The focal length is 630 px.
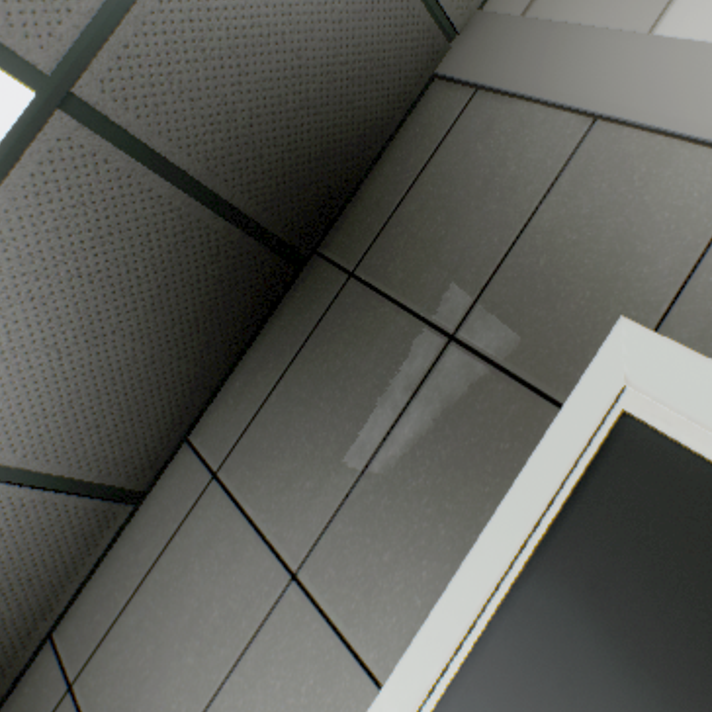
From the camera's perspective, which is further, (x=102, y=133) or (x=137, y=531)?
(x=137, y=531)

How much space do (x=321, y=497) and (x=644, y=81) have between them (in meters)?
1.54

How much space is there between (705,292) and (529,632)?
887 millimetres

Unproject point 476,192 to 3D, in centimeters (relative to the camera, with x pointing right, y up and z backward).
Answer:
(39, 53, -195)

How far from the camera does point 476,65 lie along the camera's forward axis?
208 cm

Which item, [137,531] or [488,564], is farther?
[137,531]

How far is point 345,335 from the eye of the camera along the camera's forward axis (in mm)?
2071

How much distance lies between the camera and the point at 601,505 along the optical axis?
56.8 inches

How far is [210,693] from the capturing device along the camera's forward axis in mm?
1930

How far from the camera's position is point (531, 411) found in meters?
1.62

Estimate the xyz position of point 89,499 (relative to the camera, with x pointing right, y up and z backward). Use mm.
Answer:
(-866, -454, -2195)

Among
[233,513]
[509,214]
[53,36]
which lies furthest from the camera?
[233,513]

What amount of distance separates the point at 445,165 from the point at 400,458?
985 mm

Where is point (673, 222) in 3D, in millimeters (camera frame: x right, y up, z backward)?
(830, 351, -1546)

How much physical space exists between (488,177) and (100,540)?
1.80 m

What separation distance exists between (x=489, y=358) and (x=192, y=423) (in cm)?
114

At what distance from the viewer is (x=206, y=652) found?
6.51 feet

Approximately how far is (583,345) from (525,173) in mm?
606

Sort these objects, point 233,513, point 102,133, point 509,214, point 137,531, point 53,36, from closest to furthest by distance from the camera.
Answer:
point 53,36 → point 102,133 → point 509,214 → point 233,513 → point 137,531

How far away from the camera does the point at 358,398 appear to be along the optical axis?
196 cm

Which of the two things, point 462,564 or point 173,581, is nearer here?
point 462,564

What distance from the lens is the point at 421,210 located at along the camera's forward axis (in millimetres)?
2054

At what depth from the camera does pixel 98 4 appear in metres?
1.47
